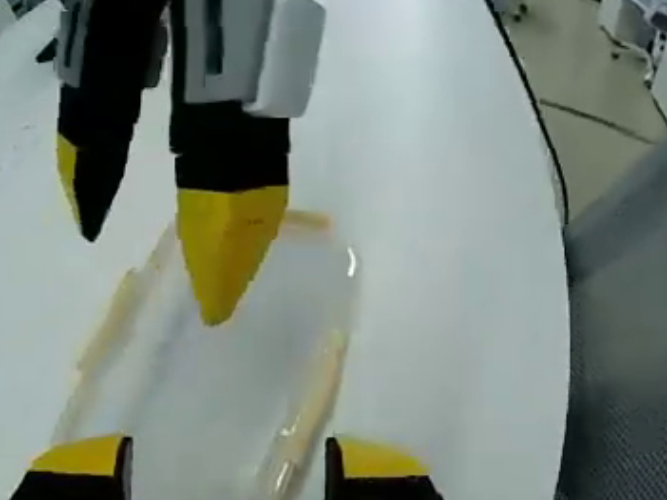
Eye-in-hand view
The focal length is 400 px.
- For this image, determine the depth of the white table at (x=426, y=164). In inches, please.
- 13.4 in
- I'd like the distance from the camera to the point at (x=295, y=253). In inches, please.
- 11.2 in
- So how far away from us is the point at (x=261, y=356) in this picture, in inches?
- 9.4 in
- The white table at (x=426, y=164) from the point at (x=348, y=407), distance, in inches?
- 8.4 in
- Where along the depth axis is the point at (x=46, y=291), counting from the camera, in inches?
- 10.1 in
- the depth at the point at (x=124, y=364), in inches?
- 9.0 in
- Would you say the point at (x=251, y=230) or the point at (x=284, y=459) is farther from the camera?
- The point at (x=284, y=459)
